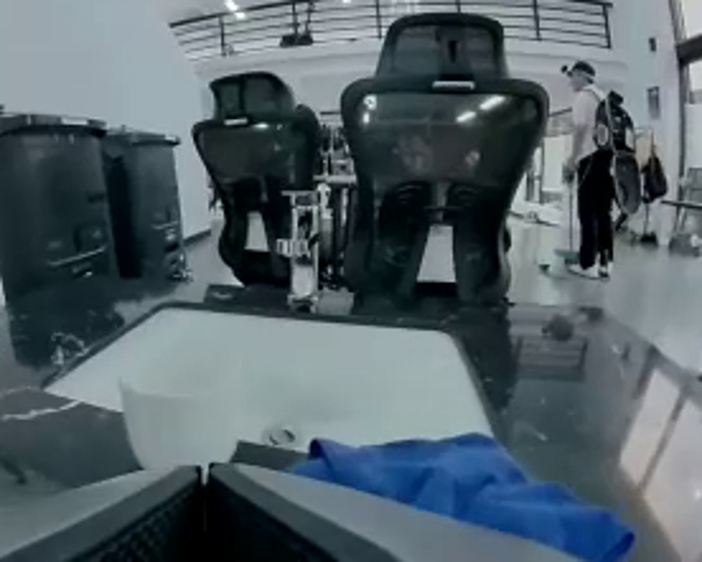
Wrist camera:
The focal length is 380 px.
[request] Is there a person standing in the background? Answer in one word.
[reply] Yes
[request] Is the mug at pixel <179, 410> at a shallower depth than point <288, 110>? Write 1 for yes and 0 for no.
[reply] 1
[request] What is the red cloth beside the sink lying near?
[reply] The cloth is blue, not red; it's near the gripper.
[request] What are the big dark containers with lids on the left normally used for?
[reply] They are normally used for holding rubbish until it is collected.
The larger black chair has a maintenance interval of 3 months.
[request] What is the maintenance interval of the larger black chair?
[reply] 3 months
